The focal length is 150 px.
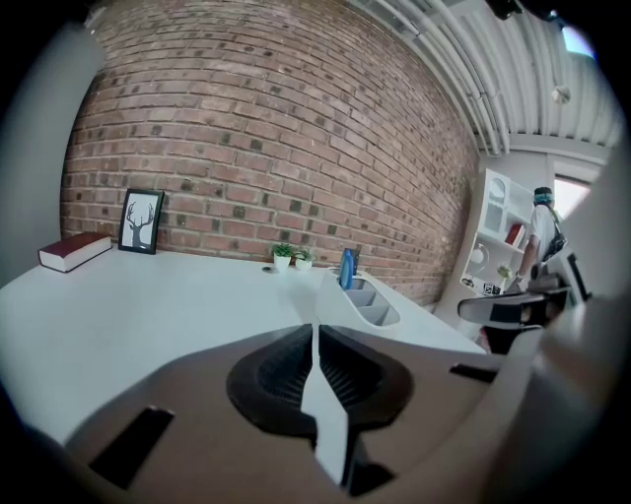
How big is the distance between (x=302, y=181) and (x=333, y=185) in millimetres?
137

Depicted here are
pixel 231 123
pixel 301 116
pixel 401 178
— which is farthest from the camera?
pixel 401 178

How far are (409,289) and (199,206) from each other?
1.451 metres

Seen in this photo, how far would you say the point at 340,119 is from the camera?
499 millimetres

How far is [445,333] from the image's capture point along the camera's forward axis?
31.8cm

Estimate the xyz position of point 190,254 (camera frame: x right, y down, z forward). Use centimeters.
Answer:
(-43.6, 0.8, 43.2)

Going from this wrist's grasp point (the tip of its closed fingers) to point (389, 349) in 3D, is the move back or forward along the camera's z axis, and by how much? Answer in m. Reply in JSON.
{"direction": "back", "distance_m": 0.052}

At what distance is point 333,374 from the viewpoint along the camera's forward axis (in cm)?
7.9

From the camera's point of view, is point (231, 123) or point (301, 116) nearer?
point (231, 123)

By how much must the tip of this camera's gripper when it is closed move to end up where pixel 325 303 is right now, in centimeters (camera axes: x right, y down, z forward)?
(1.2, 4.9, 17.6)

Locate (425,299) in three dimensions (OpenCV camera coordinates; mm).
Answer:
(1197, 521, 1370)

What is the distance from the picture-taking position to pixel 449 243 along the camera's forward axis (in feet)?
4.117

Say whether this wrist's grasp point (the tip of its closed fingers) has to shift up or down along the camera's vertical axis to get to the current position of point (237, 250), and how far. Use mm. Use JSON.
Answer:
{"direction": "up", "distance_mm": 59}

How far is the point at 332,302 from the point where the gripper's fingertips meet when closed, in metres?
0.160

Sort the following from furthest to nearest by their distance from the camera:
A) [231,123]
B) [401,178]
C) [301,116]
[401,178] → [301,116] → [231,123]

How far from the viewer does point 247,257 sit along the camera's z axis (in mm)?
530

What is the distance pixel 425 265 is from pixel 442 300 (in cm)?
69.2

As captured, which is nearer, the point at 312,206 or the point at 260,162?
the point at 260,162

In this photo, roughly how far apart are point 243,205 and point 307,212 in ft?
0.783

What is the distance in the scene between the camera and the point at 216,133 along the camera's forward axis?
358 millimetres

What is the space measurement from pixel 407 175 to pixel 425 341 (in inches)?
33.58

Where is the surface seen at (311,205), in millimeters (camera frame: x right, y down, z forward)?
(-18, -185, 569)

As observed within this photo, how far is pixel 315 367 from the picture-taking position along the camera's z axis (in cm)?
18.9

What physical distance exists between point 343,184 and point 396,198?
0.368 m

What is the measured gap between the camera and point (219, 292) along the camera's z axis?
30.2cm

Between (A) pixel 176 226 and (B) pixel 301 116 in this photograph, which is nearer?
(A) pixel 176 226

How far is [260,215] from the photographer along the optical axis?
50.6 centimetres
